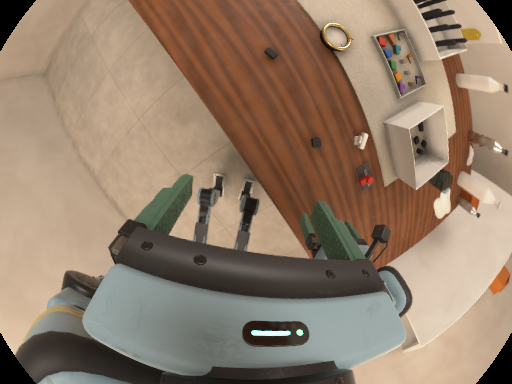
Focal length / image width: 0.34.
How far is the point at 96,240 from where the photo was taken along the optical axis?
1.066 metres

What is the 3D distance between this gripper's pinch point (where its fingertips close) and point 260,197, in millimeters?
1257

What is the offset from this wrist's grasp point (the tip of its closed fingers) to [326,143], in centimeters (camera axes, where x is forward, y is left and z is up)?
(33.0, -21.1, 15.0)

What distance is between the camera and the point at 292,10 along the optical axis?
29.5 cm

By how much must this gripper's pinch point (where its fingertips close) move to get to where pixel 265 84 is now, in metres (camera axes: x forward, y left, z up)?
(0.255, -0.026, 0.291)

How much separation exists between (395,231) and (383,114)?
0.576 metres

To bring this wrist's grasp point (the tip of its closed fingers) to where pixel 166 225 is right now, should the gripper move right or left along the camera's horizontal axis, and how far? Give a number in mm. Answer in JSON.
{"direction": "left", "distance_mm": 54}

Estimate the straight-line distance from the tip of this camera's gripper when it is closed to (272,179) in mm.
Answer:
388

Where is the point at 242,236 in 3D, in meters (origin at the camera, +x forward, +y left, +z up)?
(0.867, 0.068, -0.225)

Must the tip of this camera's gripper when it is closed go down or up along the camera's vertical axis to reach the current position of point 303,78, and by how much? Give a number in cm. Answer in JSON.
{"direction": "up", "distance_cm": 31.4}

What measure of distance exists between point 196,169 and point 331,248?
4.273ft

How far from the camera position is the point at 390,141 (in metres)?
0.448

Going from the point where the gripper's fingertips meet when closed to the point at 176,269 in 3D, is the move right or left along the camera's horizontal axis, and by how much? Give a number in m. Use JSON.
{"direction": "left", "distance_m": 0.025}

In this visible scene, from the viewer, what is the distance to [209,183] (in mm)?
1347

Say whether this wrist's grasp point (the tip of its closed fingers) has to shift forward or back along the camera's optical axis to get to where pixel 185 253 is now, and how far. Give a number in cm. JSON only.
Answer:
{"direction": "back", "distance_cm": 9.6}

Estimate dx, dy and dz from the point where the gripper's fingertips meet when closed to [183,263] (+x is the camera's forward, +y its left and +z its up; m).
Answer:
(-0.100, 0.024, -0.019)

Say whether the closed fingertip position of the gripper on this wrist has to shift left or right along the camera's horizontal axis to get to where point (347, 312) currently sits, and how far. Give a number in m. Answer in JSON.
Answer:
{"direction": "right", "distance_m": 0.032}

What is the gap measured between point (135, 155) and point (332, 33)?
1.528 m

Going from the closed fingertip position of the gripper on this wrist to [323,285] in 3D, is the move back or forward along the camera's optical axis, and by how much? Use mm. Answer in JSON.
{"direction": "back", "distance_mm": 97}

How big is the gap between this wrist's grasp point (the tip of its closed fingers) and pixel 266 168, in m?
0.375
